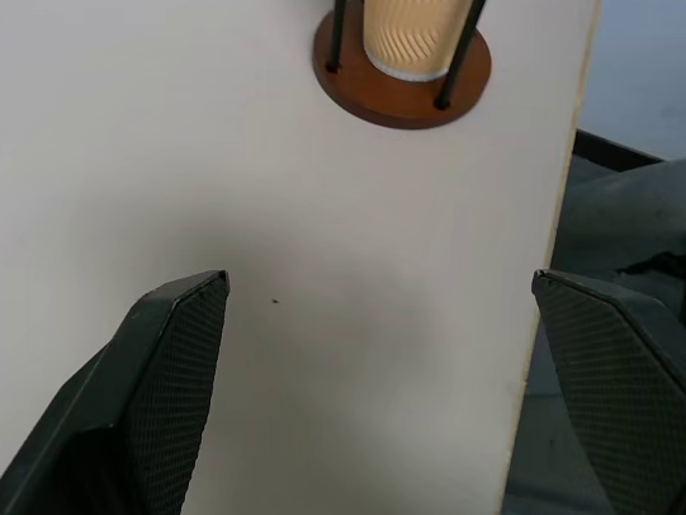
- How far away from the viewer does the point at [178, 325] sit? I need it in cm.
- about 7.5 cm
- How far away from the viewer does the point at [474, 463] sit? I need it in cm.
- about 20.4 cm
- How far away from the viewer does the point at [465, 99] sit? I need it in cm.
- about 27.5 cm
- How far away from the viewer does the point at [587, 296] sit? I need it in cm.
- about 8.5 cm
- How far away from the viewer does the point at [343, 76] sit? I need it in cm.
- about 27.2 cm
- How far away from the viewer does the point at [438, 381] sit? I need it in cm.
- about 21.5 cm
